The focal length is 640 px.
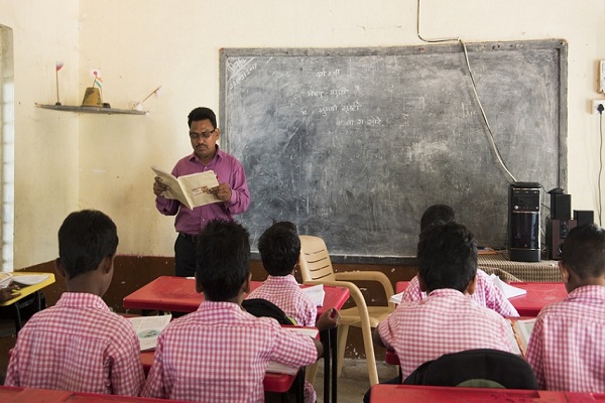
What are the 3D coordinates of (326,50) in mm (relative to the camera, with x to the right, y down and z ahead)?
(158, -1008, 4246)

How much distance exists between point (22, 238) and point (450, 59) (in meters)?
2.93

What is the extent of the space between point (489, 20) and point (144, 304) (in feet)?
9.23

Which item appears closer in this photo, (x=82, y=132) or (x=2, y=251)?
(x=2, y=251)

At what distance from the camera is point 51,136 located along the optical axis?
423 centimetres

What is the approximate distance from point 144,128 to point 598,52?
305 centimetres

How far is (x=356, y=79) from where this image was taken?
13.8ft

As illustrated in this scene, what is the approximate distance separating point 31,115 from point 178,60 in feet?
3.45

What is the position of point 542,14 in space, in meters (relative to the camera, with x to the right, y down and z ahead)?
(1.53, -1.19, 4.03)

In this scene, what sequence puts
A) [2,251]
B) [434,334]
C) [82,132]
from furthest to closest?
[82,132] → [2,251] → [434,334]

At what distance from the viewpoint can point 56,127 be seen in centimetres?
428

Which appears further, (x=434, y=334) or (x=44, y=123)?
(x=44, y=123)

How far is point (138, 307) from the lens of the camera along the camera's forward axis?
2.80 meters

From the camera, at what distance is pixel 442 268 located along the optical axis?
186cm

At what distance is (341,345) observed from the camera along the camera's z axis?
3.82m

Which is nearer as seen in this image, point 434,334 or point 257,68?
point 434,334

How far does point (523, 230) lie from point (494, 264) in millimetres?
275

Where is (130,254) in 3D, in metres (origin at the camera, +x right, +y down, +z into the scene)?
(-1.24, 0.38, 4.56)

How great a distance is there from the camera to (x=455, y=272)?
185 cm

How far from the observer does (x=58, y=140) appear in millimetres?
4316

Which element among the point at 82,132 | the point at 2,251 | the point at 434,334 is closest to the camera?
the point at 434,334

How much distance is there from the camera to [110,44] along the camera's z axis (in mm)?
4523

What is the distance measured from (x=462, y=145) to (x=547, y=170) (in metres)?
0.56
